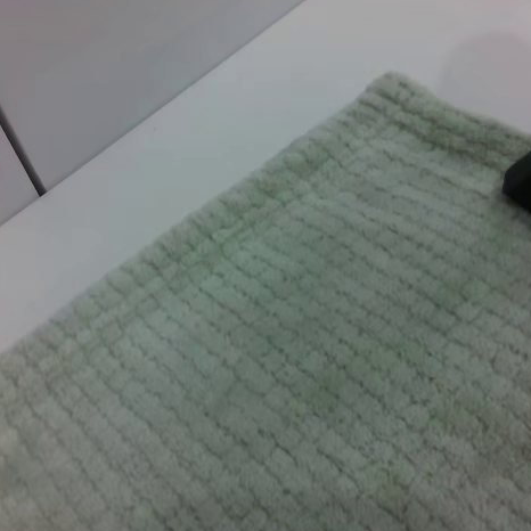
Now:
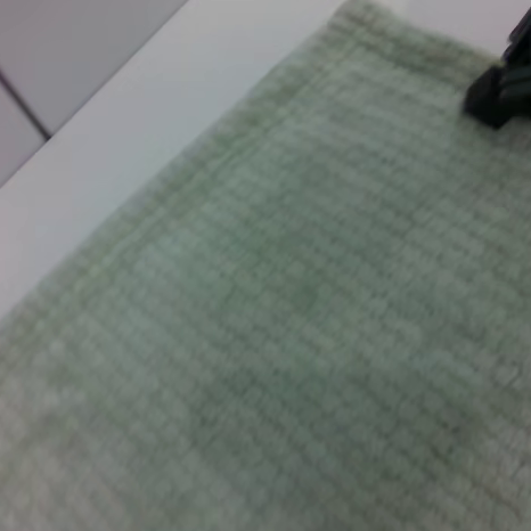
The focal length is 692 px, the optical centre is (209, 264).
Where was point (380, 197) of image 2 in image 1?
[416, 286]
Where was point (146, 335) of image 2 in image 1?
[122, 431]
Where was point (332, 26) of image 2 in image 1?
[362, 102]
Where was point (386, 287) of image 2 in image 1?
[428, 393]
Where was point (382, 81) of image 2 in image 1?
[417, 161]
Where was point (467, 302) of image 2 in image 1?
out of view
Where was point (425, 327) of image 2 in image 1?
[479, 446]
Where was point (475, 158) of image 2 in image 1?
[530, 250]
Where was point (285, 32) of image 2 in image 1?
[307, 107]
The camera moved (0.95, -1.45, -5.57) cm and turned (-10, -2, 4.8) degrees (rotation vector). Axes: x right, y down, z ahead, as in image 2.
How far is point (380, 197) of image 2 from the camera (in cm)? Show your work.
Same point in image 1: (416, 286)
Lens distortion: small
With the camera's turn undone = (416, 286) rotated by (10, 2, -4.8) degrees = (441, 145)
Shift in x = 441 - 380 = 61 px
Pixels from centre = 441 - 209 = 232 px
Depth = (focal length * move right - pixels from centre * move ahead) / shift = (692 * 0.95 - 232 * (-5.57)) / 61 = (657.4 - (-1292.24)) / 61 = 1949.64 / 61 = 32.0 cm
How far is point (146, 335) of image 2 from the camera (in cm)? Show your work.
Same point in image 1: (122, 431)
Lens distortion: small
With the camera's turn undone = (122, 431) rotated by (10, 2, -4.8) degrees = (157, 312)
Shift in y = 312 - 335 = -23 px
Pixels from centre = 312 - 264 = 48 px
Depth = (focal length * move down - pixels from centre * move ahead) / shift = (692 * (-1.45) - 48 * (-5.57)) / (-23) = (-1003.4 - (-267.36)) / (-23) = -736.04 / (-23) = 32.0 cm
